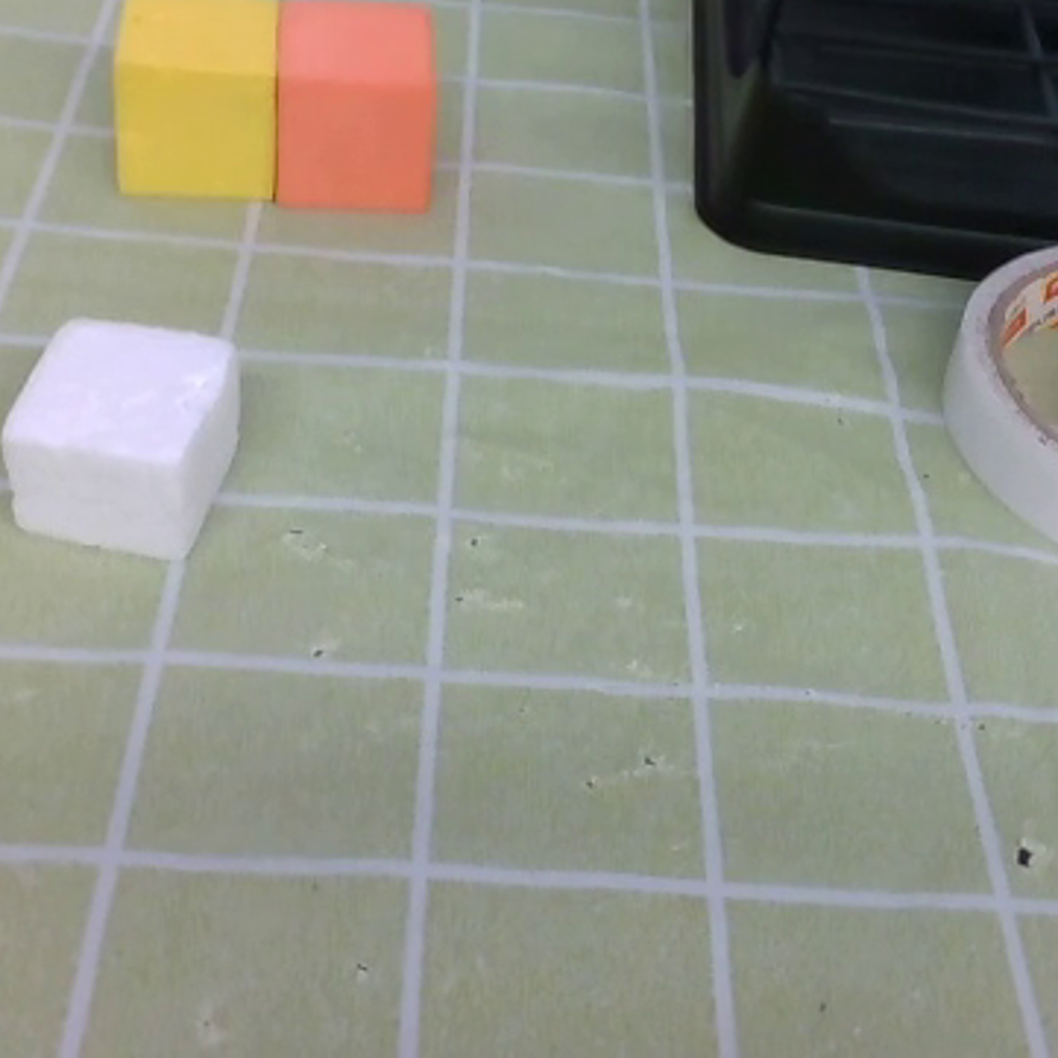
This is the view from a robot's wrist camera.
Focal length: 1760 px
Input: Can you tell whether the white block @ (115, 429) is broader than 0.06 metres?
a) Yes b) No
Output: b
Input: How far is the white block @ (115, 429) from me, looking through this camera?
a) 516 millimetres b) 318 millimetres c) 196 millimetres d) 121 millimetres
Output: b
